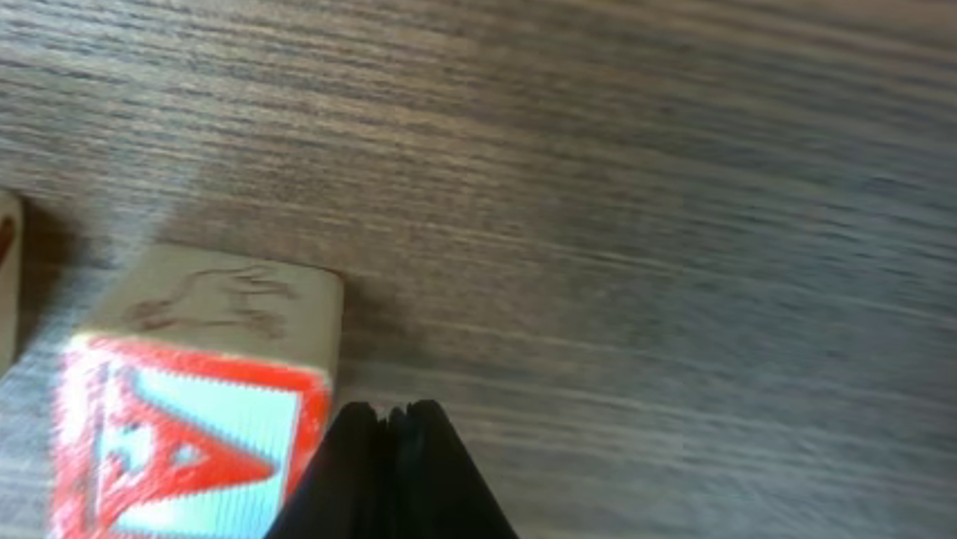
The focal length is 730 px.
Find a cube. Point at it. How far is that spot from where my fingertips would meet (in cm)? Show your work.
Where the fingertips would meet: at (389, 440), depth ≈ 9.5 cm
Cube: at (198, 360), depth ≈ 8.1 cm
Forward = object depth − fingertip depth = 8.1 − 9.5 = -1.4 cm
Right of the fingertips ≈ -2.1 cm
Down from the fingertips ≈ -1.4 cm
Total distance = √(forward² + right² + down²) = √((-1.4)² + (-2.1)² + (-1.4)²) = 2.9 cm
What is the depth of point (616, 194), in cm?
10.8
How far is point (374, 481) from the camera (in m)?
0.076
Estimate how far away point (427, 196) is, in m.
0.108
